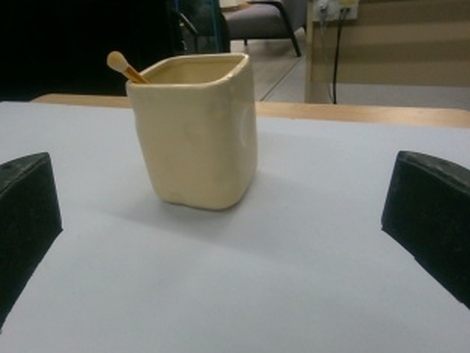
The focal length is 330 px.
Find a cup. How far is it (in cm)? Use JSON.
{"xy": [196, 130], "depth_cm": 23.4}
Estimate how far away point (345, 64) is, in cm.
142.7
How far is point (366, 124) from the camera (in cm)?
36.1
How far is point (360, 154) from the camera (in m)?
0.309
